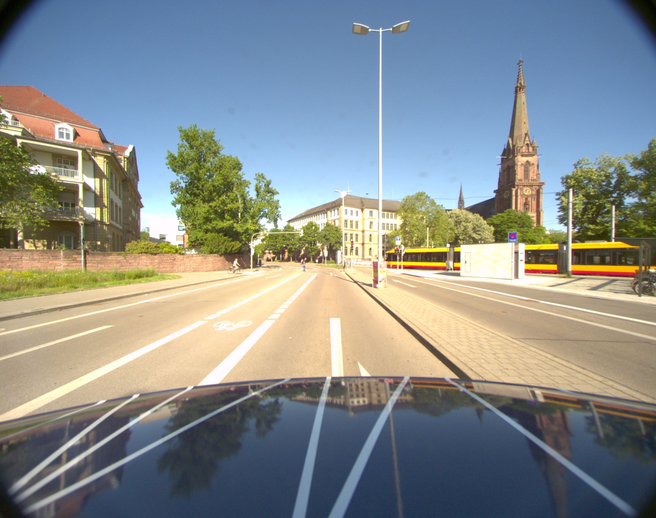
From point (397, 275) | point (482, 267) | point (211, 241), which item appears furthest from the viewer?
point (211, 241)

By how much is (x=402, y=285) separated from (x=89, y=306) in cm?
1473

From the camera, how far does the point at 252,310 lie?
25.7 feet

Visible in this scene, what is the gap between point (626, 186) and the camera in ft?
120

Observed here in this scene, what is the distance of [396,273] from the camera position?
27.7 metres

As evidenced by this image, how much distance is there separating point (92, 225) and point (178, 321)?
3452 cm

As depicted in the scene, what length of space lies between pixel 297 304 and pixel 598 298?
12423 millimetres

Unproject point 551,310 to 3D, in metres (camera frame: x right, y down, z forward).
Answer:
(7.42, 1.64, 7.69)

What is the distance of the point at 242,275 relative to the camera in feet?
80.2

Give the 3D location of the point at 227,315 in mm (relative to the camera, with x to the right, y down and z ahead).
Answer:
(-3183, 1692, 7204)

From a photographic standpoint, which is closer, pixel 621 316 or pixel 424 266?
pixel 621 316

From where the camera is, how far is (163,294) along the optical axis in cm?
1226

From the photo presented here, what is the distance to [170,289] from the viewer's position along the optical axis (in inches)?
532

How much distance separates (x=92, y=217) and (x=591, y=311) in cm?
4496

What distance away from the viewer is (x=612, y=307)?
7.95m

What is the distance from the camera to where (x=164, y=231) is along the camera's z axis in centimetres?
7561

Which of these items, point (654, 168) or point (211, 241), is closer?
point (211, 241)

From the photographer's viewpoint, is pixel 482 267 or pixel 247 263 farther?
pixel 247 263

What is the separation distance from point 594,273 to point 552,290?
15984 mm

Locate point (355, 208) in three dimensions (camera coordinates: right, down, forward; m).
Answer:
(9.20, -18.15, 79.49)

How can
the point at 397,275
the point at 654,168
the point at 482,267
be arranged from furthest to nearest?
the point at 654,168 > the point at 397,275 > the point at 482,267

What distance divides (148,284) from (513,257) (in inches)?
1012

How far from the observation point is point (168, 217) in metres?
76.1
